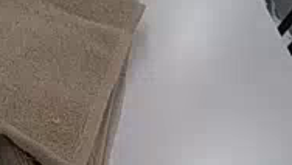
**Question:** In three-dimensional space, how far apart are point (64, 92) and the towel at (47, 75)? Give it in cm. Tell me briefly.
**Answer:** Straight-line distance, point (64, 92) to the towel at (47, 75): 2.1 cm.

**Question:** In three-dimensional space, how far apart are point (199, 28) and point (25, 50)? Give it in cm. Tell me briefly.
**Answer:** Straight-line distance, point (199, 28) to point (25, 50): 24.7 cm.

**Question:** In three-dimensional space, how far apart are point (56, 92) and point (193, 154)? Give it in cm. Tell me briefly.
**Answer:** Straight-line distance, point (56, 92) to point (193, 154): 12.1 cm.

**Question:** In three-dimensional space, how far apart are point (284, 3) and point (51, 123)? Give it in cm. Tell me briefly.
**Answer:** Straight-line distance, point (284, 3) to point (51, 123): 357.3 cm.

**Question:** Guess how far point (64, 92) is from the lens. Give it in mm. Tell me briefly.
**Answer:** The depth of point (64, 92) is 247 mm.

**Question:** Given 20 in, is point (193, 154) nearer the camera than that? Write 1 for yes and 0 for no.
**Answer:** 1

